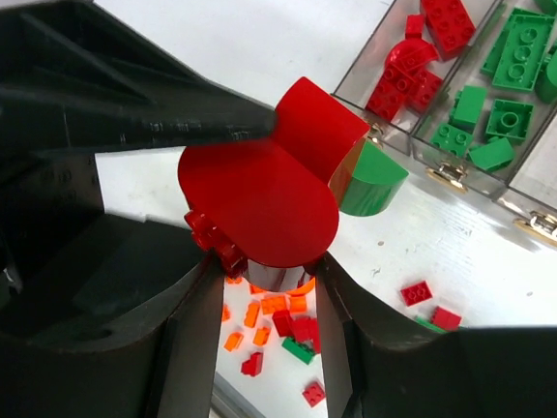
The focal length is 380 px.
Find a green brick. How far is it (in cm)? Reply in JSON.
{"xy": [466, 111], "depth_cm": 32.4}
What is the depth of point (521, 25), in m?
0.329
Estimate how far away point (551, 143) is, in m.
0.329
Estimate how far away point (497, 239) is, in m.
0.333
